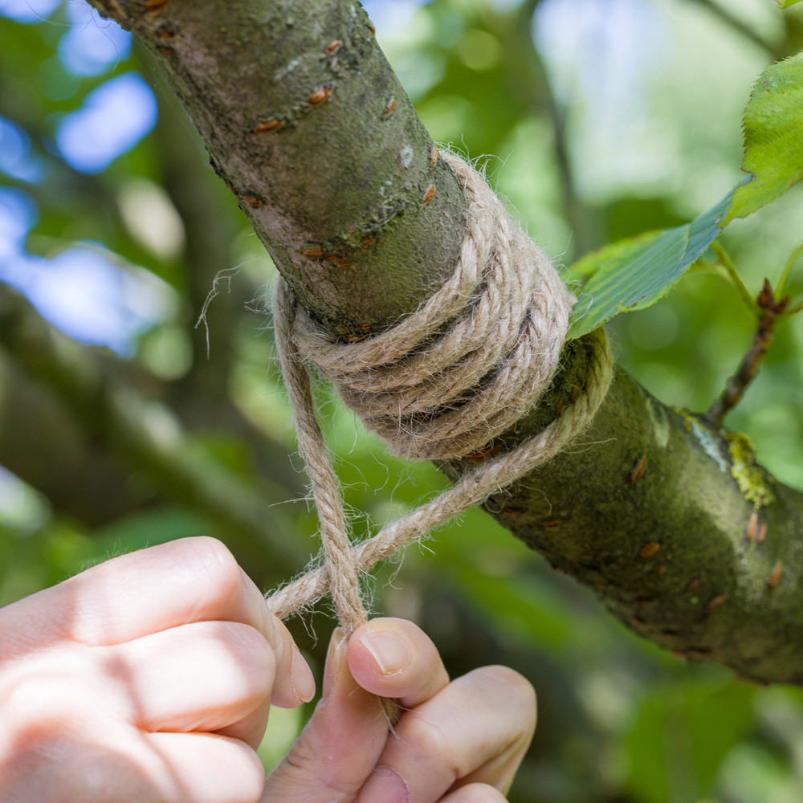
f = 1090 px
Between the green leaf at (641, 269) and the thin twig at (752, 356), the greater distance from the camera belongs to the thin twig.
From one end to the other, the thin twig at (752, 356) is roughly 4.1 centimetres.
Measured across, the thin twig at (752, 356) comes to 0.4 centimetres.
The estimated length of the knot in twine at (438, 386) is 9.8 centimetres.
The width across the knot in twine at (438, 386) works out to 6.9 centimetres.
